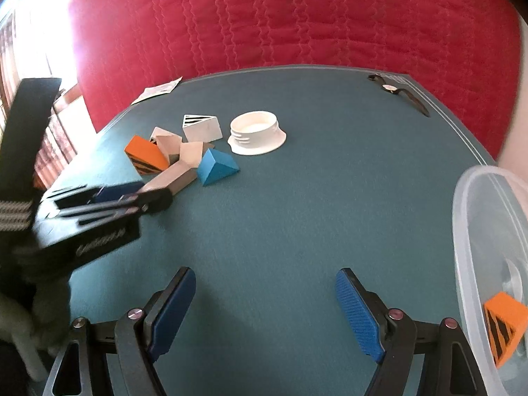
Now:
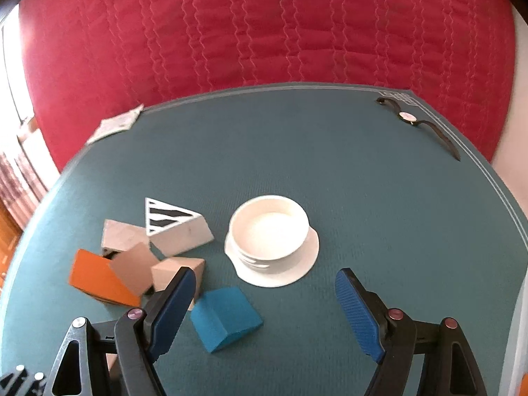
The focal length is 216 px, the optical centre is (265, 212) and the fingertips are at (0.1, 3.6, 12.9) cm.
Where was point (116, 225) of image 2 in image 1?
[161, 130]
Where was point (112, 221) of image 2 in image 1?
[159, 128]
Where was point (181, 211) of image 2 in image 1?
[204, 116]
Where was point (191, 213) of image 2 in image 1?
[210, 117]
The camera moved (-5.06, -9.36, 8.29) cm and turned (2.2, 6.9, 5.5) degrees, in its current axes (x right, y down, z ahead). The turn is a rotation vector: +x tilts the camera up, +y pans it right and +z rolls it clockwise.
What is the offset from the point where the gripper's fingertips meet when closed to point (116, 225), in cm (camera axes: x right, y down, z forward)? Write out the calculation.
Same point in image 1: (161, 130)
Lens distortion: too large to triangulate
Estimated depth ~ 14.7 cm
Right of the camera ~ -12.2 cm
Down from the camera ~ 1.1 cm
Offset = (right, down, depth) - fingertips = (-12.2, 1.1, 14.7) - (0.1, 3.6, 12.9) = (-12.3, -2.5, 1.8) cm
Between the fingers? no
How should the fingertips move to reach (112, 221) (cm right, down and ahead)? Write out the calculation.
Same point in image 1: (159, 128)
Lens distortion: too large to triangulate
Estimated depth ~ 14.7 cm
Right of the camera ~ -12.7 cm
Down from the camera ~ 0.8 cm
Offset = (right, down, depth) - fingertips = (-12.7, 0.8, 14.7) - (0.1, 3.6, 12.9) = (-12.8, -2.8, 1.8) cm
Between the fingers? no
